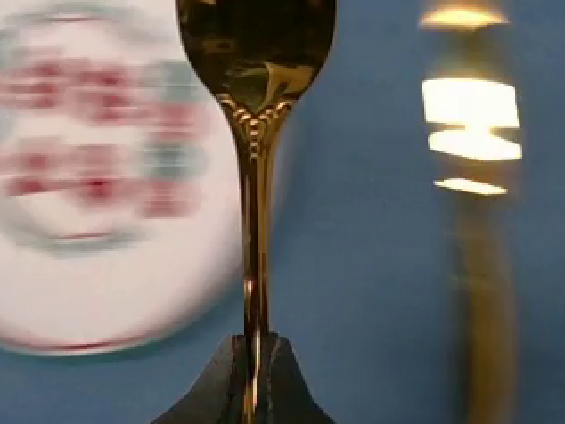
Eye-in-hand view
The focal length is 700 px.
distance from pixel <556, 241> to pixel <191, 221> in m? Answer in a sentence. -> The distance is about 0.147 meters.
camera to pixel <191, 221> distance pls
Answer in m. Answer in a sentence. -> The depth is 0.298 meters.
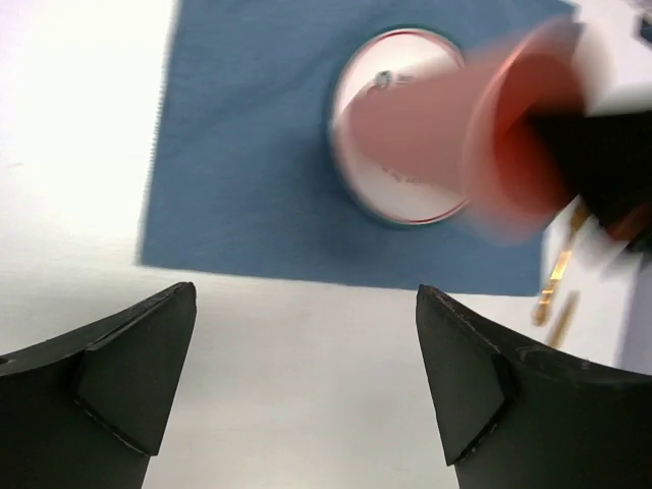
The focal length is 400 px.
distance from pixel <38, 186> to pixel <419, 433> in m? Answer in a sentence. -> The distance is about 0.451 meters.
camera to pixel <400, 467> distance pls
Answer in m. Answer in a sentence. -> The depth is 0.458 meters.
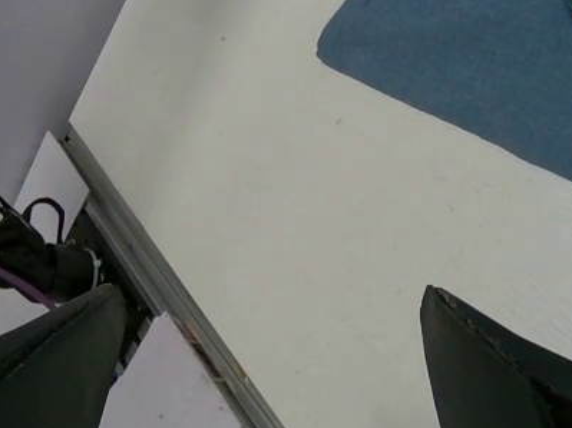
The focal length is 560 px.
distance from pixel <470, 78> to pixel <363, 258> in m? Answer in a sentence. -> The distance is about 0.138 meters.
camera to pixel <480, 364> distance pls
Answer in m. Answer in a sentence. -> The depth is 0.103 meters.
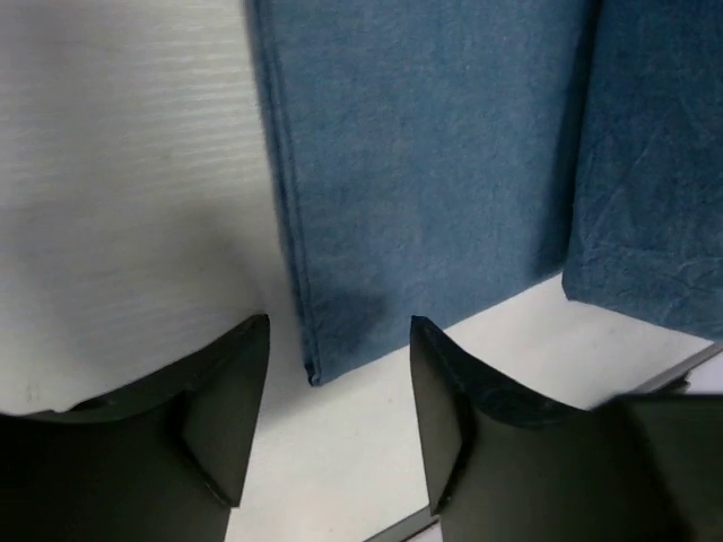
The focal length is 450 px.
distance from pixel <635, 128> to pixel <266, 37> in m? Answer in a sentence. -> The distance is about 0.137 meters.
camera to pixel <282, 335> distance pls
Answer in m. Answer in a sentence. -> The depth is 0.159 meters.
